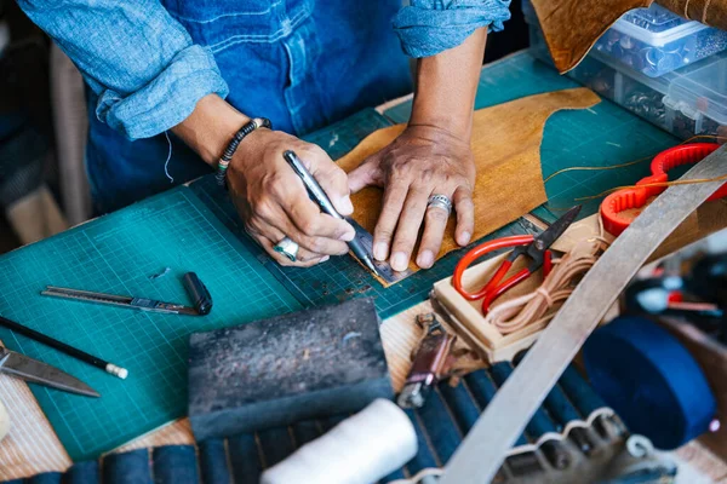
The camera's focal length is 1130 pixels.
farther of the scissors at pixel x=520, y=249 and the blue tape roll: The scissors.
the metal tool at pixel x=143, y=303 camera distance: 42.8 inches.
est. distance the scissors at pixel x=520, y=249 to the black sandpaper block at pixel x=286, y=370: 10.0 inches.
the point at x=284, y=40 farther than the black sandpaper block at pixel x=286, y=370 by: 13.3 inches.
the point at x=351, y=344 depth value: 37.8 inches.
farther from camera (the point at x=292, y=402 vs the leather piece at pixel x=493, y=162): The leather piece at pixel x=493, y=162.
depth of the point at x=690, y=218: 41.7 inches.
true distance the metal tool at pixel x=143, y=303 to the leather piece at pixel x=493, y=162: 16.0 inches.
